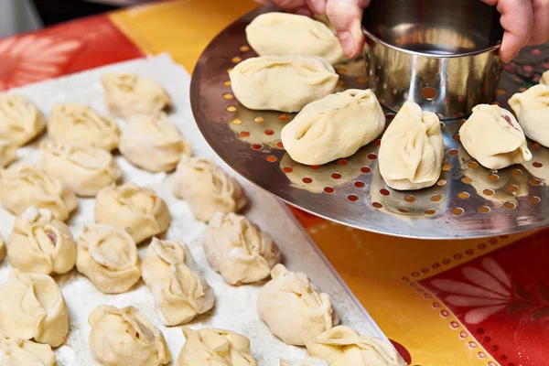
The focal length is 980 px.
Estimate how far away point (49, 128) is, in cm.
81.0
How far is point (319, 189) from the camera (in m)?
0.60
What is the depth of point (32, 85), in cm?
87.4
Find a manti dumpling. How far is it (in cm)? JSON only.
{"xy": [282, 81], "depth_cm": 66.2}
